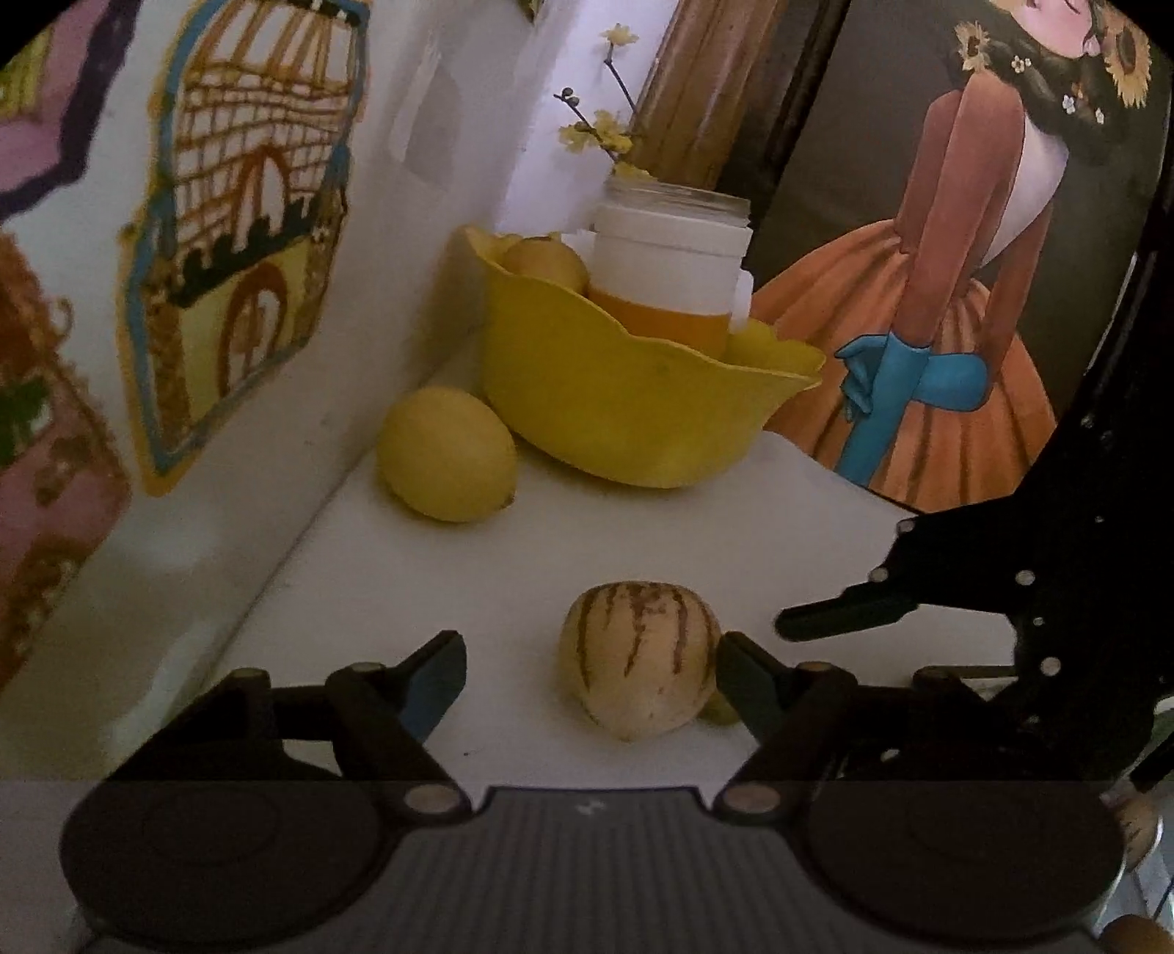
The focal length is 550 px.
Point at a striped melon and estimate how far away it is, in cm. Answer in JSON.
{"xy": [637, 647], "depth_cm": 14.9}
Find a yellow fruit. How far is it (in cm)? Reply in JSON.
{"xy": [446, 455], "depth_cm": 20.1}
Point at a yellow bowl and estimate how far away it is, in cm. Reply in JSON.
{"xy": [642, 412], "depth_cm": 24.2}
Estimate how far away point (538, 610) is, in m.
0.205
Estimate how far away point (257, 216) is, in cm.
8.3
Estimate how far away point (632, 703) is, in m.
0.145
